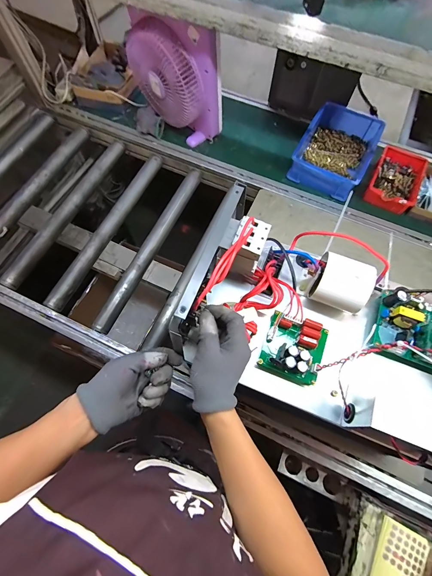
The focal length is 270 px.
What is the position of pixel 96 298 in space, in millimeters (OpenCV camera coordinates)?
(-489, 41, 1118)

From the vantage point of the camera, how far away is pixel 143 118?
0.906 meters

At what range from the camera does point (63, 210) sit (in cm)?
84.1

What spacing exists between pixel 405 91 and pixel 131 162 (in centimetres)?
119.1

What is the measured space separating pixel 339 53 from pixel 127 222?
980 millimetres

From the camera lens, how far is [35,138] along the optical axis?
975 millimetres

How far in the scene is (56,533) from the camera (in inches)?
7.22

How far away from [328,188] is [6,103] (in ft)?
3.623

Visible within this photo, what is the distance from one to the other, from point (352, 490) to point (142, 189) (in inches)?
38.60

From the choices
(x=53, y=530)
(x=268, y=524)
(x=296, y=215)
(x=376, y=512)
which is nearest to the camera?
(x=53, y=530)

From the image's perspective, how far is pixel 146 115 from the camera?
0.897 metres

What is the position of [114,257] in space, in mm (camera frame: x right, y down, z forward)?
(-384, -114, 1030)

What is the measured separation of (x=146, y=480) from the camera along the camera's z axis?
0.248m

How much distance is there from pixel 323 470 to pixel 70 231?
1.110 meters

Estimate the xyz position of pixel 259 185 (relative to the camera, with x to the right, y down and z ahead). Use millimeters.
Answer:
(140, -329, 880)

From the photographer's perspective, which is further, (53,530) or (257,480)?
(257,480)

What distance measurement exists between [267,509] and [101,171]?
97.7 centimetres

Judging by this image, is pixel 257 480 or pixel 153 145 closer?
pixel 257 480

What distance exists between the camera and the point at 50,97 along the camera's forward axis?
1.014m

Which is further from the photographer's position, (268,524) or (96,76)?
(96,76)

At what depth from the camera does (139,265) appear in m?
0.777

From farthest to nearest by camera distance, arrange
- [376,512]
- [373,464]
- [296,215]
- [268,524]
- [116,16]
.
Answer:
[116,16]
[296,215]
[373,464]
[376,512]
[268,524]

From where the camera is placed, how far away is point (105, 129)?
99.3 centimetres
